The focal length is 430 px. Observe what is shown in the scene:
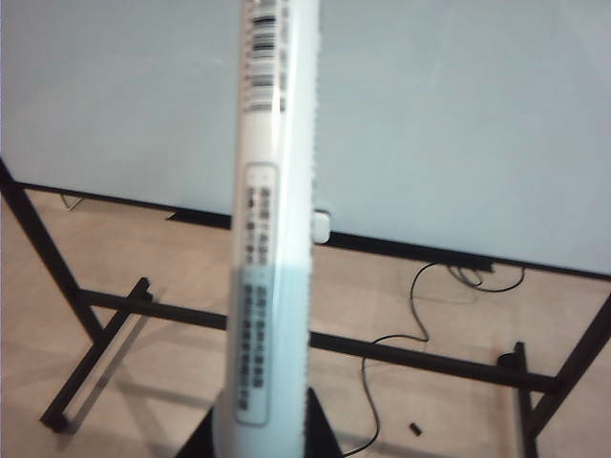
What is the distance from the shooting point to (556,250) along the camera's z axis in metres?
0.696

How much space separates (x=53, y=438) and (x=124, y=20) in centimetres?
114.8

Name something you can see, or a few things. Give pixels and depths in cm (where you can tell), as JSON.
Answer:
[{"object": "marker pen", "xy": [267, 239], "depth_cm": 7.4}, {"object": "black stand bars", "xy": [95, 306]}]

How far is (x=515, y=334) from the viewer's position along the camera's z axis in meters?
1.409

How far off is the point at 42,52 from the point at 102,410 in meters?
1.004

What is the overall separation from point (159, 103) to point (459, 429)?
3.615 feet

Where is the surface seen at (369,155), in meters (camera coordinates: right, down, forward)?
(0.091, -0.112, 0.668)

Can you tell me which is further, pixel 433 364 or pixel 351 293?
pixel 351 293

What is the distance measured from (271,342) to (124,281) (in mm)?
1728

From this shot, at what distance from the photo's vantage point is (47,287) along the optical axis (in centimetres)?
162.3

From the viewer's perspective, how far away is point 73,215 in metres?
1.951

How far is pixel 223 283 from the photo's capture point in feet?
5.309

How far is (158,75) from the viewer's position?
0.673 metres

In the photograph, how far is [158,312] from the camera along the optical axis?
116.1cm

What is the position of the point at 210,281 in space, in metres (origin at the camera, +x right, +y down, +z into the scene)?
(-0.376, 0.203, 1.625)

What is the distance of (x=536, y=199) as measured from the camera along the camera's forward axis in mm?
646

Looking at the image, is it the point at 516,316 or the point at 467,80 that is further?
the point at 516,316
